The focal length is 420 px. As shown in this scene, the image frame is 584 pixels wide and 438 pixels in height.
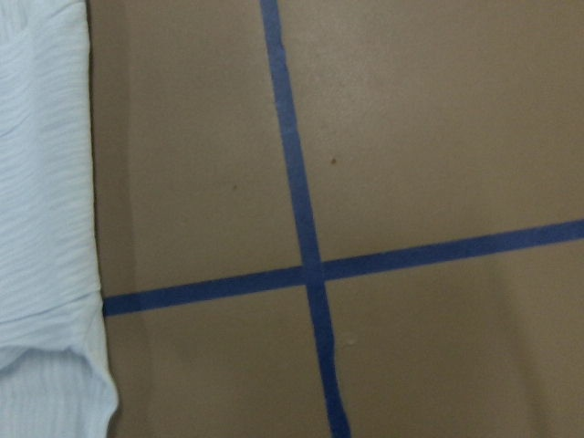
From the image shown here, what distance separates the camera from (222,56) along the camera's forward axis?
9.60 inches

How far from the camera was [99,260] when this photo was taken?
0.755 feet

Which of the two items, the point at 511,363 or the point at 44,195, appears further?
the point at 44,195

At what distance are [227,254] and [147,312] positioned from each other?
0.173 ft

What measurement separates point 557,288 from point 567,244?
0.024m

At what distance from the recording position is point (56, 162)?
0.767 feet

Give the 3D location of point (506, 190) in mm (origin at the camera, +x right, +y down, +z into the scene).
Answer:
(112, -14, 221)

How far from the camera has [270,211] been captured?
23.0 cm

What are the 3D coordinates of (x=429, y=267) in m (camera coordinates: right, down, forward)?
(0.071, 0.026, 0.219)

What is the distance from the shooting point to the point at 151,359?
22.2cm

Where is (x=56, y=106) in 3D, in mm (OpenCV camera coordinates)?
(-134, -63, 239)

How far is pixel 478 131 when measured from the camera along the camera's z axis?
22.7 cm

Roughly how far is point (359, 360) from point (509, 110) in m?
0.155

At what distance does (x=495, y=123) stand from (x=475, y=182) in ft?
0.113

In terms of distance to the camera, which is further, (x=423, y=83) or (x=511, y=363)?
(x=423, y=83)

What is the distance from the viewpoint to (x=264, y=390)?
217mm

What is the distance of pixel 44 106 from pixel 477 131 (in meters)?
0.242

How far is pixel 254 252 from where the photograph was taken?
22.7 cm

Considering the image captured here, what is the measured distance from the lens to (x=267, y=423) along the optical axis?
0.215 m

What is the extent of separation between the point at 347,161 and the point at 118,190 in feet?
0.420
